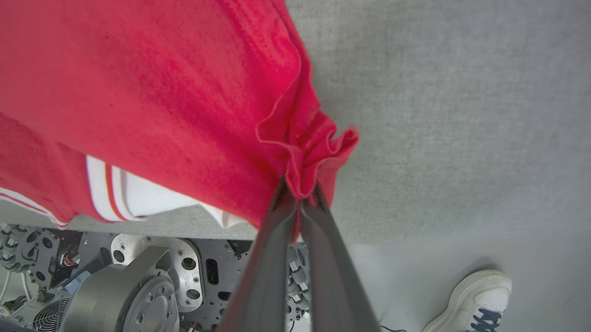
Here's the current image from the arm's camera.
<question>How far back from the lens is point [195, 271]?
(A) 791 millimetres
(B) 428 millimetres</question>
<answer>(B)</answer>
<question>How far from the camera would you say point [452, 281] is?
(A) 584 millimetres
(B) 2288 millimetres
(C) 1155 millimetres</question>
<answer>(A)</answer>
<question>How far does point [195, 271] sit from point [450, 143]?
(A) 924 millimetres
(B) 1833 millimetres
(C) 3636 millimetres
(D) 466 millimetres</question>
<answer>(D)</answer>
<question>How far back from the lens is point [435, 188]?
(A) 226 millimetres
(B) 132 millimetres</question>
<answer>(B)</answer>
